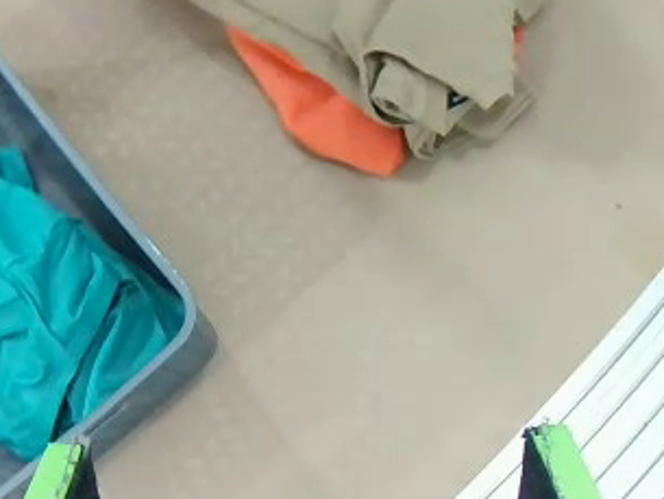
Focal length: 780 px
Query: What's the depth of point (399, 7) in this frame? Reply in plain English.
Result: Relative to the camera, point (399, 7) sits at a depth of 434 mm.
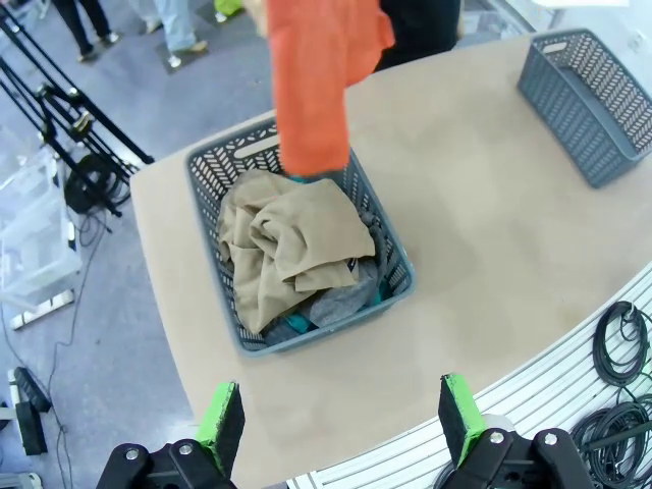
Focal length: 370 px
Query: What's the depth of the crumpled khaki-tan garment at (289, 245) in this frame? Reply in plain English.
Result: Relative to the camera, the crumpled khaki-tan garment at (289, 245) sits at a depth of 397 mm.
